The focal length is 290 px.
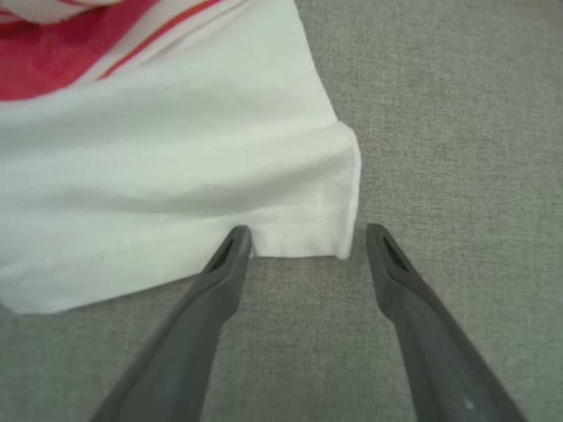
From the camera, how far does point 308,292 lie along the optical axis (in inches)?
3.84

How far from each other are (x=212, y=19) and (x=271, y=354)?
120mm

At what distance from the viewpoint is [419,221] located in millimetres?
104

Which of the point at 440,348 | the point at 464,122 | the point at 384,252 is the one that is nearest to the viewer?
the point at 440,348

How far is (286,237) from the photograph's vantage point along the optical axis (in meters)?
0.10

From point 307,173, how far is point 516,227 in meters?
0.09

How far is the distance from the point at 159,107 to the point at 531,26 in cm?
17.9

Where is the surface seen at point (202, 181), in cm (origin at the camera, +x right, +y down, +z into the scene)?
(-2.5, -0.9, 9.2)

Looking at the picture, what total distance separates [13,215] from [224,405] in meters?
0.09

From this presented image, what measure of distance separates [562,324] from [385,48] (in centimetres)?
13.1

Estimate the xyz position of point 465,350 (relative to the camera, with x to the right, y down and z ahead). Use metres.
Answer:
(0.039, 0.030, 0.059)

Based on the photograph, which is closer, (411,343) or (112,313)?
(411,343)

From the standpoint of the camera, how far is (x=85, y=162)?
0.300ft

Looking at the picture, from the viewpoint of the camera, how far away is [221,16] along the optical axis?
106mm

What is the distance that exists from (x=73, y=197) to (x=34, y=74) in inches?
1.91

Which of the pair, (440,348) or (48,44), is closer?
(440,348)

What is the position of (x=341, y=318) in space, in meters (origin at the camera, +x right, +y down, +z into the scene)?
(0.020, 0.037, 0.097)

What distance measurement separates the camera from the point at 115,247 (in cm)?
9.2

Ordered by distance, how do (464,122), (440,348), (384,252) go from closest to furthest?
(440,348)
(384,252)
(464,122)

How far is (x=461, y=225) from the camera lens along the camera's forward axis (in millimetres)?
105

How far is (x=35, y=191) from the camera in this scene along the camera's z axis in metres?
0.09

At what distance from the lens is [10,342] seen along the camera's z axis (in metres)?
0.09
